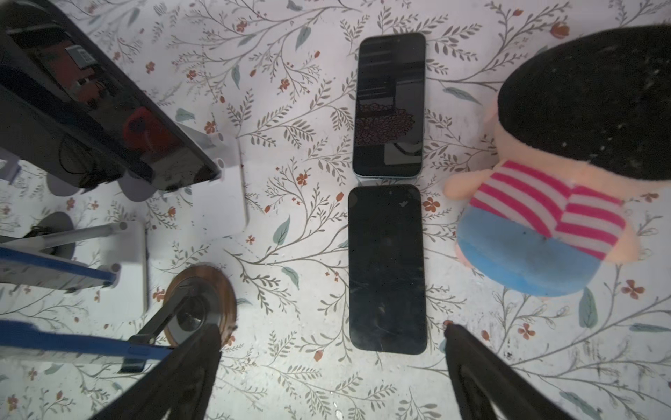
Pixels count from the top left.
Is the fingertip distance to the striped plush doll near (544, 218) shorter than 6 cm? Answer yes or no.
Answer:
no
